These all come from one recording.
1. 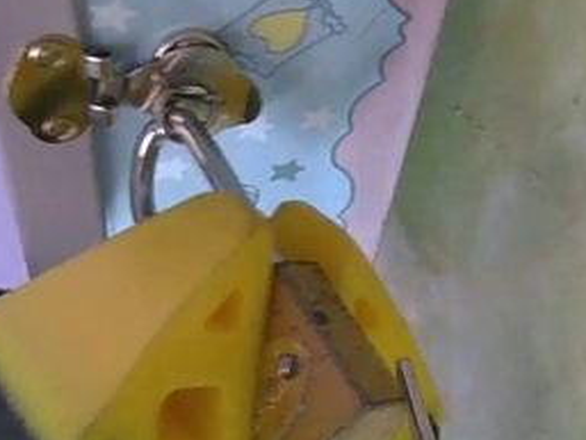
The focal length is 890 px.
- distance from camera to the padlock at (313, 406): 11 centimeters.
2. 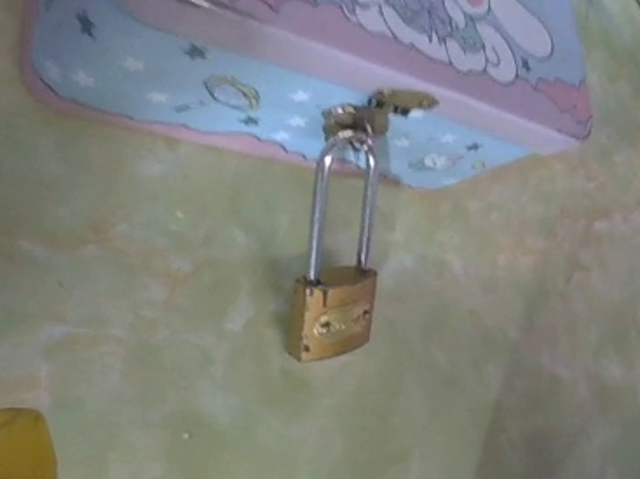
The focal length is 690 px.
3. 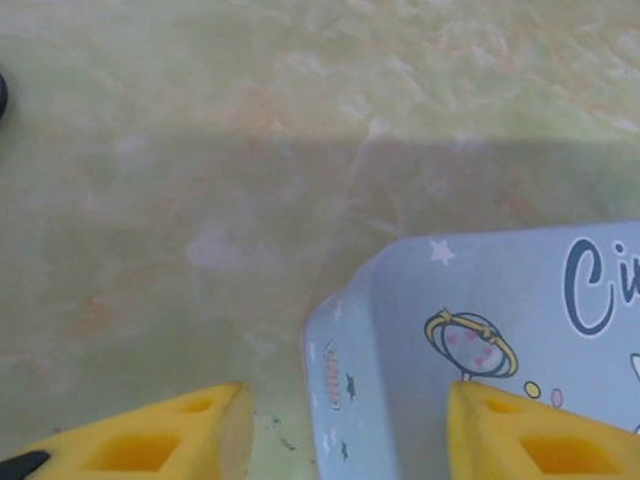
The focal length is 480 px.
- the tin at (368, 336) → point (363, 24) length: 17 centimeters.
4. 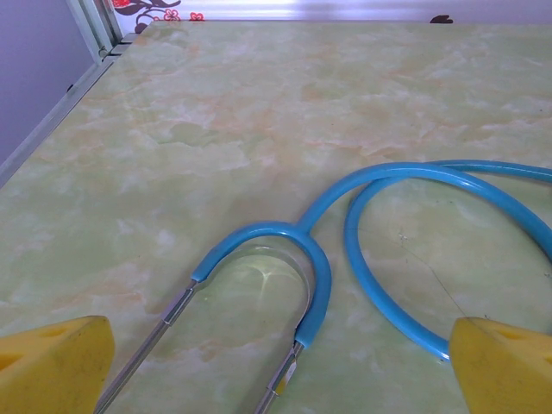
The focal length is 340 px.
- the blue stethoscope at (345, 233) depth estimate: 19 centimeters.
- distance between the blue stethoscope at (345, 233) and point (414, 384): 8 centimeters.
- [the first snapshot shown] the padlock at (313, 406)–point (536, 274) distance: 6 centimeters.
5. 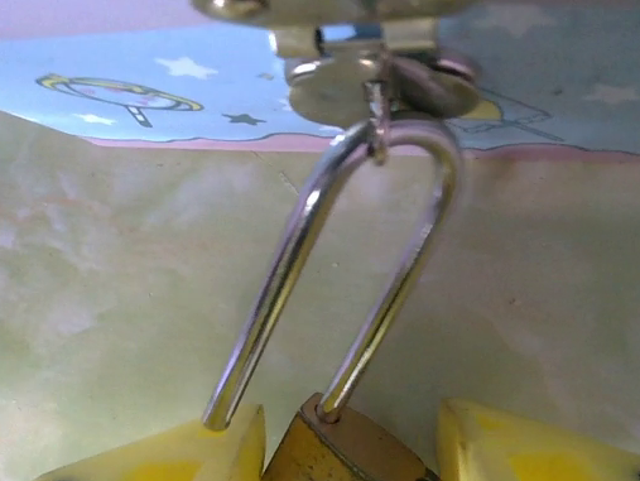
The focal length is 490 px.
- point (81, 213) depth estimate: 12 centimeters.
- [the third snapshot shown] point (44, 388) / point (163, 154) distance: 8 centimeters.
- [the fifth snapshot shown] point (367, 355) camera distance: 9 centimeters.
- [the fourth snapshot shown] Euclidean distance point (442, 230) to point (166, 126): 22 centimeters.
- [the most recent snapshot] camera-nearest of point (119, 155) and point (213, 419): Point (213, 419).
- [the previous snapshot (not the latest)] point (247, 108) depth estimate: 28 centimeters.
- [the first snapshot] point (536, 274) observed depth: 16 centimeters.
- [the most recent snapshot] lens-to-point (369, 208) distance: 10 centimeters.
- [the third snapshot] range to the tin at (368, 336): 10 centimeters.
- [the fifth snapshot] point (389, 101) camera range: 6 centimeters.
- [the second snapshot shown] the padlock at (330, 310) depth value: 22 centimeters.
